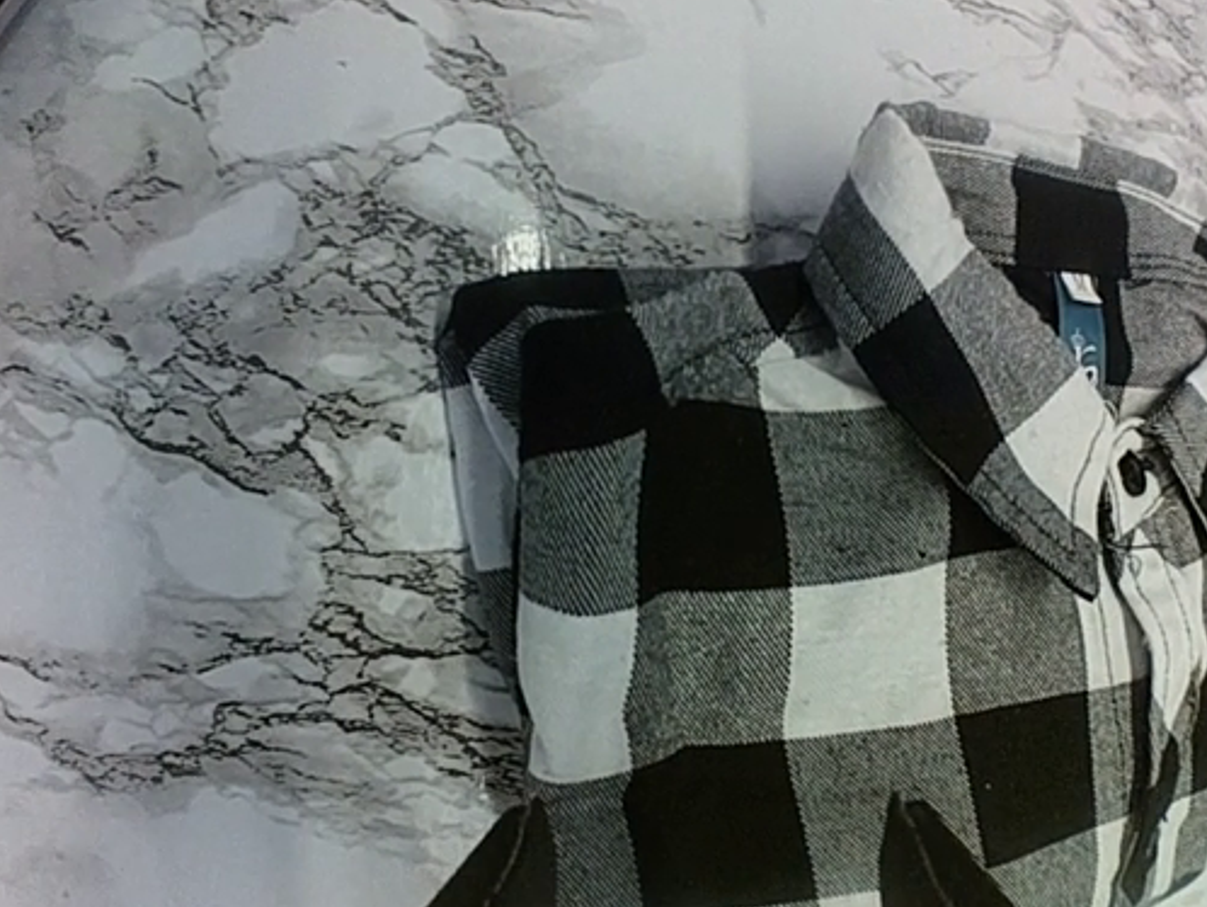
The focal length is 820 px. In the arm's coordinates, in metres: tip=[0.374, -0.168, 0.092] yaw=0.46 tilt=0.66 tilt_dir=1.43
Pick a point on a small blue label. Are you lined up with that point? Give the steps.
Small blue label: pixel (1079, 311)
Spot straight below the gripper: (608, 742)
Gap right in the picture ~ 0.121 m
Gap up in the picture ~ 0.089 m
Picture right, in the arm's axes = (cos(yaw), sin(yaw)) = (cos(0.46), sin(0.46)) = (0.896, 0.444)
Picture up, in the arm's axes = (-sin(yaw), cos(yaw)) = (-0.444, 0.896)
Move = gap right * picture right + gap up * picture up = 0.121 * (0.896, 0.444) + 0.089 * (-0.444, 0.896) = (0.069, 0.133) m
Goal = tip + move = (0.374, -0.168) + (0.069, 0.133) = (0.443, -0.035) m
Length of the move = sqrt(0.069**2 + 0.133**2) = 0.150 m
Lined up (within 0.02 m)? 0.150 >= 0.02, so no
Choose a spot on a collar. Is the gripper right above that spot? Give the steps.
Collar: pixel (946, 197)
Spot straight below the gripper: (608, 742)
Gap right in the picture ~ 0.071 m
Gap up in the picture ~ 0.107 m
Picture right, in the arm's axes = (cos(yaw), sin(yaw)) = (cos(0.46), sin(0.46)) = (0.896, 0.444)
Picture up, in the arm's axes = (-sin(yaw), cos(yaw)) = (-0.444, 0.896)
Move = gap right * picture right + gap up * picture up = 0.071 * (0.896, 0.444) + 0.107 * (-0.444, 0.896) = (0.016, 0.127) m
Goal = tip + move = (0.374, -0.168) + (0.016, 0.127) = (0.390, -0.041) m
Length of the move = sqrt(0.016**2 + 0.127**2) = 0.128 m
Lined up (within 0.02 m)? 0.128 >= 0.02, so no
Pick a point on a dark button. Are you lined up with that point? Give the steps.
Dark button: pixel (1135, 476)
Spot straight below the gripper: (608, 742)
Gap right in the picture ~ 0.138 m
Gap up in the picture ~ 0.047 m
Picture right, in the arm's axes = (cos(yaw), sin(yaw)) = (cos(0.46), sin(0.46)) = (0.896, 0.444)
Picture up, in the arm's axes = (-sin(yaw), cos(yaw)) = (-0.444, 0.896)
Move = gap right * picture right + gap up * picture up = 0.138 * (0.896, 0.444) + 0.047 * (-0.444, 0.896) = (0.103, 0.103) m
Goal = tip + move = (0.374, -0.168) + (0.103, 0.103) = (0.477, -0.065) m
Length of the move = sqrt(0.103**2 + 0.103**2) = 0.146 m
Lined up (within 0.02 m)? 0.146 >= 0.02, so no
